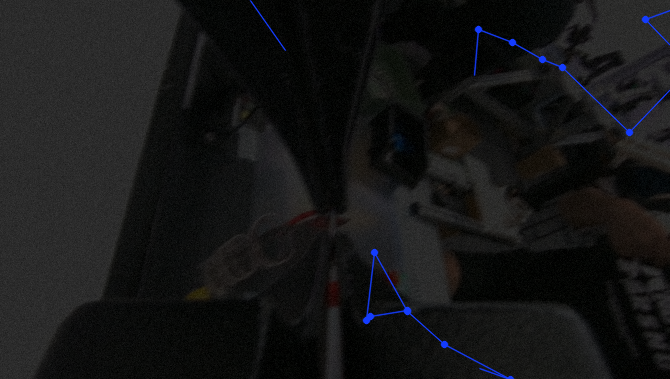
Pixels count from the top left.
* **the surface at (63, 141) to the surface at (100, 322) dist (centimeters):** 51.9
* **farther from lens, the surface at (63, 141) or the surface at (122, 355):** surface at (63, 141)
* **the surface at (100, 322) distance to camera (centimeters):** 3.2
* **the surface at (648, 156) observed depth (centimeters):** 77.2
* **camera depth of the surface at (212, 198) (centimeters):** 52.4
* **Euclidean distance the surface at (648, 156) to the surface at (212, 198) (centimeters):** 92.2
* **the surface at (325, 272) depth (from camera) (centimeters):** 9.8
